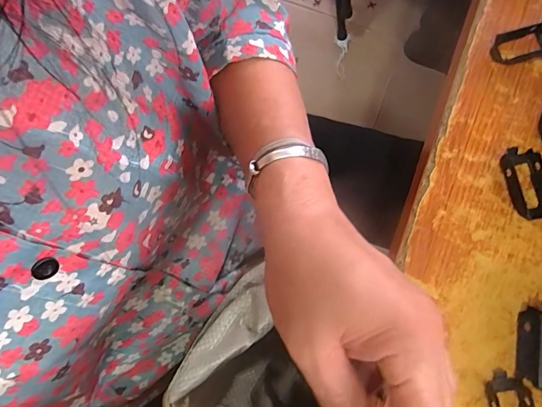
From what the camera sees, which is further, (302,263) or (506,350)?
(506,350)

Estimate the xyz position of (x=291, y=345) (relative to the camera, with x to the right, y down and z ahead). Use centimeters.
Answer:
(1.0, 6.5, 17.8)

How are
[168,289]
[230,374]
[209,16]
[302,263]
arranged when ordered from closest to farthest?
[302,263]
[209,16]
[168,289]
[230,374]

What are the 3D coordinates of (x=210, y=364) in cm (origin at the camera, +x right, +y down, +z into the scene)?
(-5.2, 13.9, 33.6)

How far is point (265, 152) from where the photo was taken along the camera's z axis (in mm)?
213

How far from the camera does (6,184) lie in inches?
7.03

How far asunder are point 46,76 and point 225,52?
116 mm

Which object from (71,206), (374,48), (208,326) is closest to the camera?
(71,206)

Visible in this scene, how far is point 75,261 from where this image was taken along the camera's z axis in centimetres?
21.0

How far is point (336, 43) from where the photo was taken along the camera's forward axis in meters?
0.932

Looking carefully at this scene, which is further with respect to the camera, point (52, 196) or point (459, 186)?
point (459, 186)

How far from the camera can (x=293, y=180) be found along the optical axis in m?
0.201

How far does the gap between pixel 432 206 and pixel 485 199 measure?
0.125 feet

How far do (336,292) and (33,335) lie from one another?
158 millimetres

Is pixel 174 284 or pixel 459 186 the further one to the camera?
pixel 174 284

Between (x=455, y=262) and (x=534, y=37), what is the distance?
18.3cm

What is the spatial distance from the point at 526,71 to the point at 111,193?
0.298m

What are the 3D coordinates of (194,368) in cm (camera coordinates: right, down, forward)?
(-6.6, 14.3, 33.9)

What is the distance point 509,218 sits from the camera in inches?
10.10

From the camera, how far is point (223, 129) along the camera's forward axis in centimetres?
26.5

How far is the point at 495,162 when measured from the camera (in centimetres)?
26.2

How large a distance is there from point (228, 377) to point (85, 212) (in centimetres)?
28.4

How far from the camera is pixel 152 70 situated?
0.225 meters
